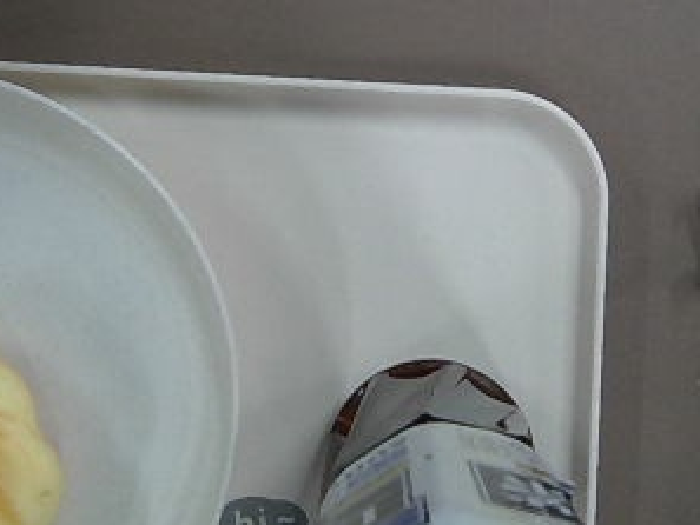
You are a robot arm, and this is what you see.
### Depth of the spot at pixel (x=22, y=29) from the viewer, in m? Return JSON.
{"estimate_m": 0.352}

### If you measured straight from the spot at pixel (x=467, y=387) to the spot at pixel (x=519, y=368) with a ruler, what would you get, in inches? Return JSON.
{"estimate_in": 1.6}

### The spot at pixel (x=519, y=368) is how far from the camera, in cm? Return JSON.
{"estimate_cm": 35.4}

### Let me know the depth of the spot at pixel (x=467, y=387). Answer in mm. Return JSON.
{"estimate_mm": 318}

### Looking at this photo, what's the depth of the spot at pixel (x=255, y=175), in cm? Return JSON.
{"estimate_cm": 35.2}

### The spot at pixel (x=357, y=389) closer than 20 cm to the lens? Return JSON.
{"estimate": false}

